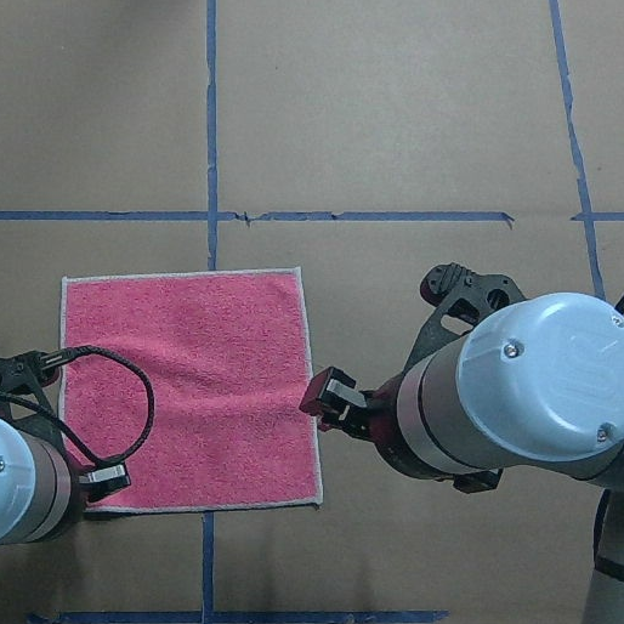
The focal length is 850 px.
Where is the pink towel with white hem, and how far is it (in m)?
(192, 379), 0.829 m
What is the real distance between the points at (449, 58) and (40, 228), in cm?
50.2
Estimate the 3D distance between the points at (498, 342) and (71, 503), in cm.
34.4
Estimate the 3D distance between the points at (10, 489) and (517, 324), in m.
0.275
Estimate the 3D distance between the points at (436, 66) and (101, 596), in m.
0.678
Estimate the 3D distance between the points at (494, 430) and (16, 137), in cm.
68.8
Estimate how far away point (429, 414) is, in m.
0.468
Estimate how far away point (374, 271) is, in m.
0.881
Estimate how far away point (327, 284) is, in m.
0.870
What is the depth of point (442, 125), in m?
0.939
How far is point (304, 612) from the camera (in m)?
0.759
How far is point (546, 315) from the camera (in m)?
0.383
